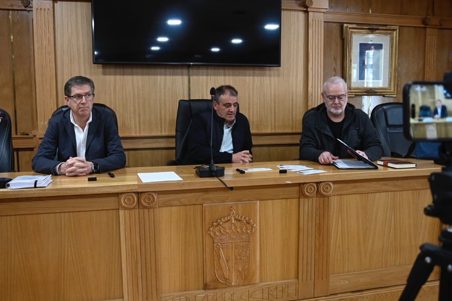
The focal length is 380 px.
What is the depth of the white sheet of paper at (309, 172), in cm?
195.0
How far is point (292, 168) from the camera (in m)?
2.102
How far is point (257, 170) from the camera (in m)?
2.051
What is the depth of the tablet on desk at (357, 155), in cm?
206.2
